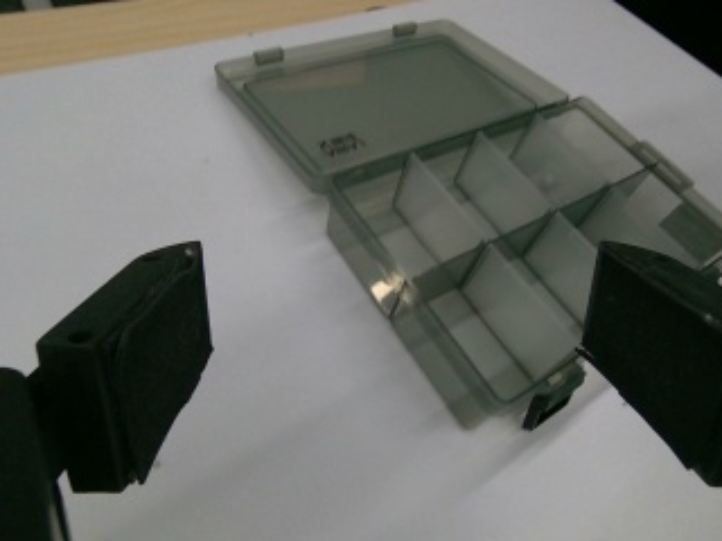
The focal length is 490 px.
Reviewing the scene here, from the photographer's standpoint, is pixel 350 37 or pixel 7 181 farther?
pixel 350 37

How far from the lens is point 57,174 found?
26.1cm

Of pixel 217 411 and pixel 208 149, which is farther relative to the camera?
pixel 208 149

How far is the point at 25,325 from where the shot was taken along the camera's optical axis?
213 millimetres

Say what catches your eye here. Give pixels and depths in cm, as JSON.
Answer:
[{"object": "box lid", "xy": [386, 95], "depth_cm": 34.2}]

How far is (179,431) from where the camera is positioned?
0.655ft

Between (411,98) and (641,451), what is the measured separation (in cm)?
25.7

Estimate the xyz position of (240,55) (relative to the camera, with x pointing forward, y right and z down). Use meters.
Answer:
(0.347, -0.085, -0.153)

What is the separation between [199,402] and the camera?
0.682ft

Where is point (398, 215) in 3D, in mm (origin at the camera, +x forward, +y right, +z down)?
(285, 22, -32)

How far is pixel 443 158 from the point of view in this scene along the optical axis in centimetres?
27.9

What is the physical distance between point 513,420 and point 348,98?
8.98 inches

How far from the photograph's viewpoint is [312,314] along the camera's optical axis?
240 millimetres

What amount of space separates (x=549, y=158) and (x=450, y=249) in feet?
0.327

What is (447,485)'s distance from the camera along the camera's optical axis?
0.206 metres

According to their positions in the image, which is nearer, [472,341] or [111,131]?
[472,341]

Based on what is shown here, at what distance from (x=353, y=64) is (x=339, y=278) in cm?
18.4

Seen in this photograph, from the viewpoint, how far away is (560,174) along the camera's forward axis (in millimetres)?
295
